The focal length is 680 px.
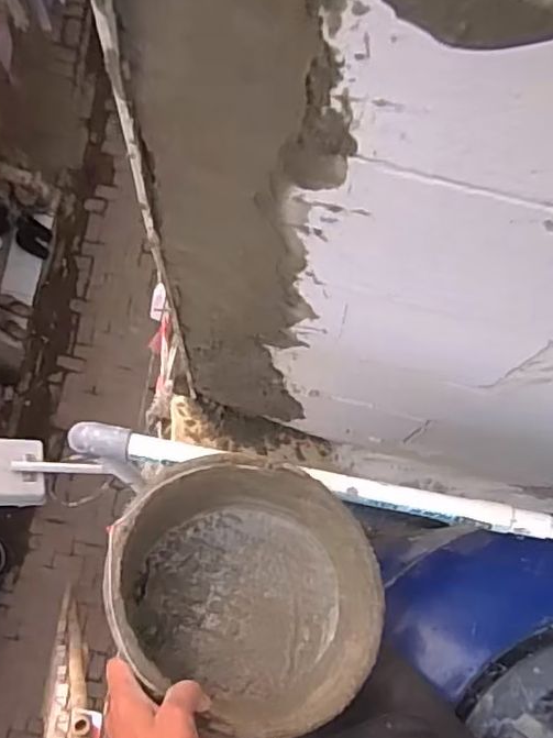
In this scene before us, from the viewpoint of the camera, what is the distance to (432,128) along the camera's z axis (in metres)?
0.47

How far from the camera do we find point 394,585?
81.6cm

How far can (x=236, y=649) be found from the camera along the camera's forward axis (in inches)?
24.32

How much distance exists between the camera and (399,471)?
1400mm

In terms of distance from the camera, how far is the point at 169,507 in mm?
658

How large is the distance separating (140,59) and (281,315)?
0.36m

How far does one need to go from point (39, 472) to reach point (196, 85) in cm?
111.4

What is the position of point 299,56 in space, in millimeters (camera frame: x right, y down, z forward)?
(13, -167, 433)

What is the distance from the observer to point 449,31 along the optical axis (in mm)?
315

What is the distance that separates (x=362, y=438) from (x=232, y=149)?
818 millimetres

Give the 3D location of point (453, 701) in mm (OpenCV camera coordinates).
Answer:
(200, 374, 700)

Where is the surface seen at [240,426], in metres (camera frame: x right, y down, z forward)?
(-0.069, 0.124, 1.301)

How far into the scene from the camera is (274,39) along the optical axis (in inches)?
16.75

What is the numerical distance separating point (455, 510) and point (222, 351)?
1.396 ft

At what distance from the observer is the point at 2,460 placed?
1.39 m

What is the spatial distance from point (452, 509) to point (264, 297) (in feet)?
1.00

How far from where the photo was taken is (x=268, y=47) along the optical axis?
43.3cm
